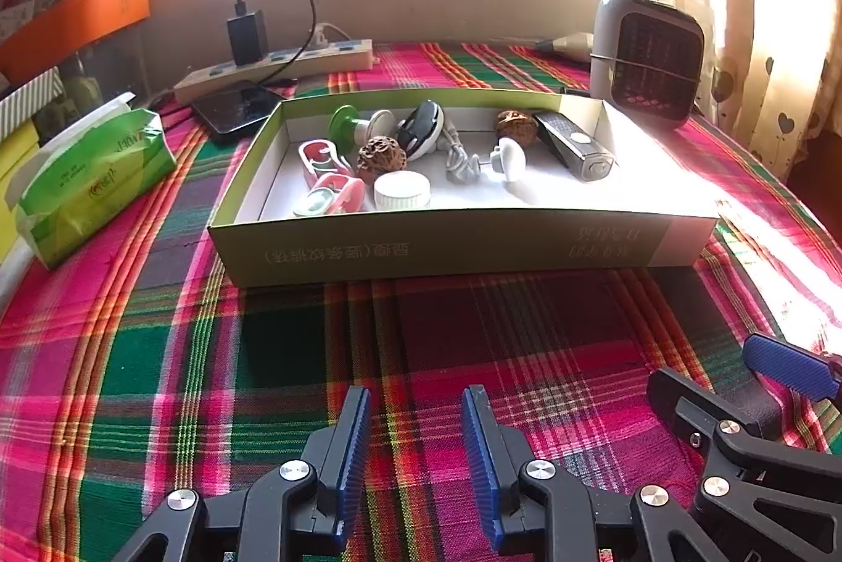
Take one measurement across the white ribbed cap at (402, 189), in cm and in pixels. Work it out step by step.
True size: about 2.7 cm
Edges: (374, 191), (430, 189)
Size in the image = sqrt((430 - 374)^2 + (191 - 189)^2) = 56 px
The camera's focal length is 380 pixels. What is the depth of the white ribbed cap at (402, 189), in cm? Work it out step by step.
Depth = focal length * true size / size in the image = 380 * 2.7 / 56 = 18.3 cm
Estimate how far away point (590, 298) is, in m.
0.16
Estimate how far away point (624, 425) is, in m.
0.12
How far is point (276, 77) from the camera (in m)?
0.37
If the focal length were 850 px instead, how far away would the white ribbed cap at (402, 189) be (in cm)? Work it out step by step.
Depth = focal length * true size / size in the image = 850 * 2.7 / 56 = 41.0 cm
